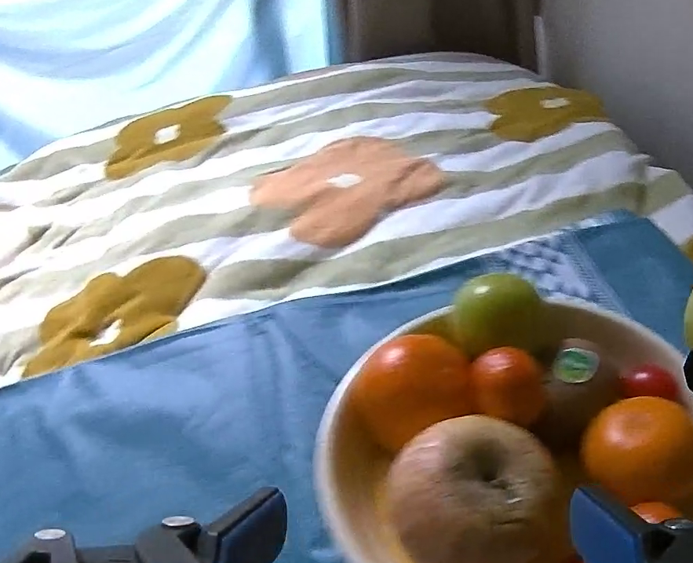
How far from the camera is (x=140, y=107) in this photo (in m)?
1.489

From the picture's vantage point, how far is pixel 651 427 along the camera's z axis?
8.77 inches

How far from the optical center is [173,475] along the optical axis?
0.305m

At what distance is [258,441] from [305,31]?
141.8 centimetres

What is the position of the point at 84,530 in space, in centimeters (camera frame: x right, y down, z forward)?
(-15.2, 13.2, 28.4)

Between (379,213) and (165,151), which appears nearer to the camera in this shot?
(379,213)

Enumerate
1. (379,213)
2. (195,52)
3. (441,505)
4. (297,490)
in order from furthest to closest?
1. (195,52)
2. (379,213)
3. (297,490)
4. (441,505)

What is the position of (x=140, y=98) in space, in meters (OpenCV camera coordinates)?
(-0.566, -0.506, 1.479)

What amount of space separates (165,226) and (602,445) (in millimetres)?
755

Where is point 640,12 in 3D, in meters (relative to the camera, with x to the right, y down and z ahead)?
(0.540, -0.545, 0.951)

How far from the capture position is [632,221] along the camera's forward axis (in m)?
0.410

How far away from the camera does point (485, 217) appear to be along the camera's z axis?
771 millimetres

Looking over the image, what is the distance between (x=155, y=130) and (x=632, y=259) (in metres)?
1.024

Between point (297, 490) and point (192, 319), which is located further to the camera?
point (192, 319)

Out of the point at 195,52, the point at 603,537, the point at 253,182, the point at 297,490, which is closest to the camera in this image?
the point at 603,537

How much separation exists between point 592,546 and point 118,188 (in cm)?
105.0

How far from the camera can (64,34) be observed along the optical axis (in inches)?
52.17

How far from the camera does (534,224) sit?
73.4 cm

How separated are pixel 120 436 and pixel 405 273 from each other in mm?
452

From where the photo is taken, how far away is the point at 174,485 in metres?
0.300

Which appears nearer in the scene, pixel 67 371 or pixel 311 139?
pixel 67 371

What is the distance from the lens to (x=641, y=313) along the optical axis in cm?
34.1

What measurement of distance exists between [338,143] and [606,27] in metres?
0.638
